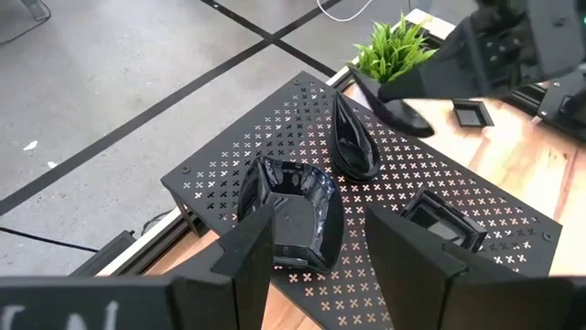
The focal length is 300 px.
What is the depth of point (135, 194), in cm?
130.2
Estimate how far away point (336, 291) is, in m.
0.234
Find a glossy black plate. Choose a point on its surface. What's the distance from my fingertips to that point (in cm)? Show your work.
Where the fingertips would meet: pixel (322, 219), depth ≈ 11.0 cm
Glossy black plate: pixel (286, 183), depth ≈ 26.2 cm
Forward = object depth - fingertip depth = 26.2 - 11.0 = 15.2 cm
Right of the fingertips ≈ -1.8 cm
Down from the fingertips ≈ -0.5 cm
Straight-line distance = √(forward² + right² + down²) = √(15.2² + (-1.8)² + (-0.5)²) = 15.3 cm
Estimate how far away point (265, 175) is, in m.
0.257
